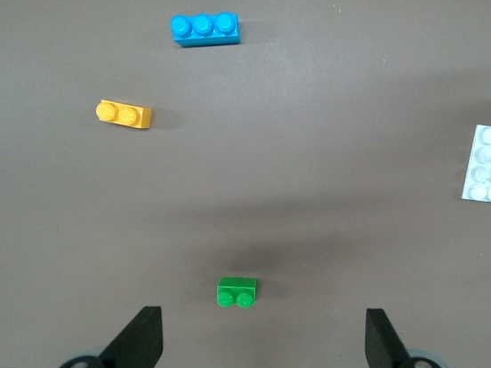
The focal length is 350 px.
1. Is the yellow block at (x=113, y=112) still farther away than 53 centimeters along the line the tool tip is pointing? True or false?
false
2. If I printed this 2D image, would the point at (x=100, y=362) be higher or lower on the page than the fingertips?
lower
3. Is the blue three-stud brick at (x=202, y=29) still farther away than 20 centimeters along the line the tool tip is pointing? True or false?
true
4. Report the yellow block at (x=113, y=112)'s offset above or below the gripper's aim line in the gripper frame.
up by 13.9 centimeters
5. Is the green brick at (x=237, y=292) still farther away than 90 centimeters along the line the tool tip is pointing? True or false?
false
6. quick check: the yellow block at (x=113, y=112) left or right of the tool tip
left
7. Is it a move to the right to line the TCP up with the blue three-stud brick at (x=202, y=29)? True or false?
false
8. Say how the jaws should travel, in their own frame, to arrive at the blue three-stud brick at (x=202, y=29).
left by 11.0 centimeters, up by 25.2 centimeters and forward by 34.0 centimeters
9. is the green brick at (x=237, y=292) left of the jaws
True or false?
true
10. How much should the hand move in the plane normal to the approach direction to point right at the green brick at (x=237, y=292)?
left by 7.1 centimeters and down by 14.7 centimeters
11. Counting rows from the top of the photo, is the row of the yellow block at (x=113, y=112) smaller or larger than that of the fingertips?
smaller
